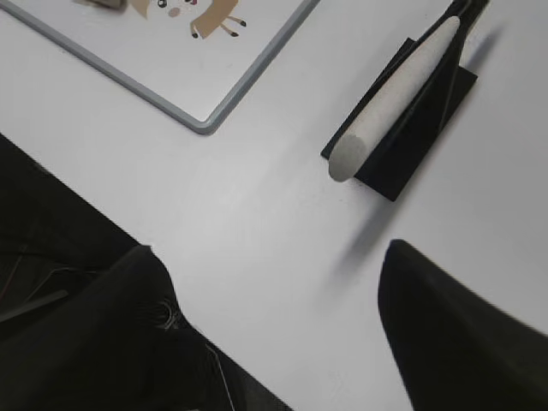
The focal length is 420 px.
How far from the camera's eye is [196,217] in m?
0.366

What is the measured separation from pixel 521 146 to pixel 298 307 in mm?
250

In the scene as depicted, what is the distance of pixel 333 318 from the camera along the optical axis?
33.7 centimetres

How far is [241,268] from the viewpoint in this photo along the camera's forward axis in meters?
0.351

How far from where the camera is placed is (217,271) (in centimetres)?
35.0

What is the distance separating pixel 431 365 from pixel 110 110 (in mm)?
380

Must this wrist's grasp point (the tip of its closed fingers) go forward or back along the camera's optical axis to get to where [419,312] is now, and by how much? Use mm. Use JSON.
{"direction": "back", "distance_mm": 26}

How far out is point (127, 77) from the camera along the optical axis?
405 millimetres

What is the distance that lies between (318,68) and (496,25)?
188mm

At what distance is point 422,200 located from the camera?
370mm

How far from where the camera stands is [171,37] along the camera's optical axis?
1.382 feet

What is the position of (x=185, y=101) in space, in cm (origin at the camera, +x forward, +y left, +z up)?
(39.7, 8.5, 8.4)

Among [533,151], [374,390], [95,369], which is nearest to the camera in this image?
[95,369]

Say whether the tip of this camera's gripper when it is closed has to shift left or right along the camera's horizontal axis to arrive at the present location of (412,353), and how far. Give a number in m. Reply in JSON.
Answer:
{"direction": "right", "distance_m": 0.034}

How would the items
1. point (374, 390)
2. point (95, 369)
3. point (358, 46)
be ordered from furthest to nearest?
point (358, 46), point (374, 390), point (95, 369)

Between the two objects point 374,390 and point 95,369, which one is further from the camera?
point 374,390

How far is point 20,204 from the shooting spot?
1.166 m

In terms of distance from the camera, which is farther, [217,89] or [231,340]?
[217,89]

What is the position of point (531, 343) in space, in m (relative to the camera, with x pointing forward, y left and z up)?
(0.072, -0.043, -0.026)

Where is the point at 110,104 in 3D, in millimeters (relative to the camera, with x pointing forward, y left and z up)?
(402, 157, 81)

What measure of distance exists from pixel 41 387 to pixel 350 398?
0.300 metres

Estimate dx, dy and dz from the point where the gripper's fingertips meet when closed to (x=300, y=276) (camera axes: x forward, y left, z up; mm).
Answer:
(227, -22, -46)

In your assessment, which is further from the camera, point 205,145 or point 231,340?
point 205,145

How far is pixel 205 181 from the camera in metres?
0.377

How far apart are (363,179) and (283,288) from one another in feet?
0.389

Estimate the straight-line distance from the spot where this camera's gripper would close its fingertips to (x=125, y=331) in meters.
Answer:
0.042

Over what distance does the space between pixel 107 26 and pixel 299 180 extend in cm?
25.0
